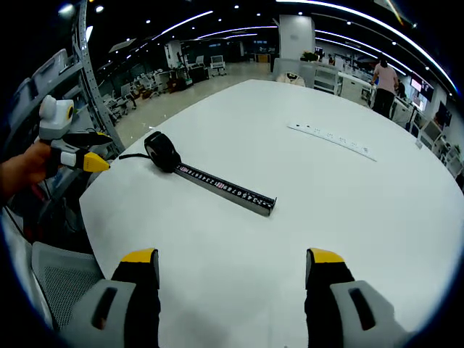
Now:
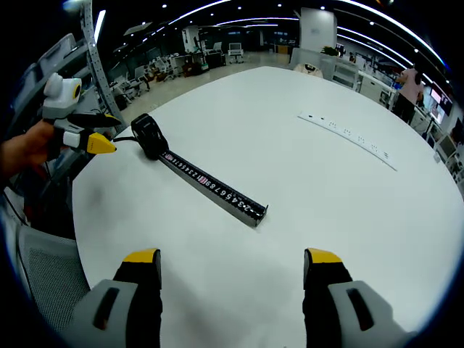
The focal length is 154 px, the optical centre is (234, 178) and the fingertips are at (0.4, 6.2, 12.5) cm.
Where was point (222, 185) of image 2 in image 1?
[237, 187]
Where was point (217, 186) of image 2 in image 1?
[233, 189]
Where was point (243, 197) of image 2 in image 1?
[256, 194]
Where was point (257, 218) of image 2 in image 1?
[270, 208]
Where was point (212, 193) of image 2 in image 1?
[230, 195]
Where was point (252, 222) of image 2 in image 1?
[266, 212]
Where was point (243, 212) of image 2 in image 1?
[258, 205]
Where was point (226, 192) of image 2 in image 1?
[241, 192]
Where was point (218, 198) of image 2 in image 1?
[236, 197]
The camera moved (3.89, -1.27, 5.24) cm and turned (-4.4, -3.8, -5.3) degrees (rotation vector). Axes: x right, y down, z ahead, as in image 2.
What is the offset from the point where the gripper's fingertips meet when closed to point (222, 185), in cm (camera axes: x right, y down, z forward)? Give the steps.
Same point in image 1: (237, 187)
Lens distortion: small
With the camera's turn undone = (237, 187) rotated by (4.4, 3.8, 5.3) degrees = (247, 176)
Parallax in x = 247 - 222 = 25 px
Pixels from centre = 247 - 234 = 13 px
Depth = (focal length * move right - pixels from centre * move ahead) / parallax = (154 * 3.89 - 13 * 5.24) / 25 = (599.06 - 68.12) / 25 = 530.94 / 25 = 21.2 cm
Right of the camera ~ -1.8 cm
Down from the camera ~ 0.9 cm
Offset = (right, down, depth) - fingertips = (-1.8, 0.9, 21.2) - (0.4, 6.2, 12.5) = (-2.2, -5.3, 8.7) cm
Would the fingertips close on that exact spot? no
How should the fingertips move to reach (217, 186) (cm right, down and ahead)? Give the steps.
Same point in image 1: (233, 189)
Lens distortion: small
With the camera's turn undone = (233, 189) rotated by (4.4, 3.8, 5.3) degrees = (243, 178)
Parallax in x = 243 - 217 = 26 px
Pixels from centre = 243 - 234 = 9 px
Depth = (focal length * move right - pixels from centre * move ahead) / parallax = (154 * 3.89 - 9 * 5.24) / 26 = (599.06 - 47.16) / 26 = 551.9 / 26 = 21.2 cm
Right of the camera = (x - centre x) * depth / focal length = (217 - 234) * 21.2 / 154 = -2.3 cm
Down from the camera = (y - centre y) * depth / focal length = (186 - 178) * 21.2 / 154 = 1.1 cm
Offset = (right, down, depth) - fingertips = (-2.3, 1.1, 21.2) - (0.4, 6.2, 12.5) = (-2.7, -5.1, 8.7) cm
Would the fingertips close on that exact spot? no
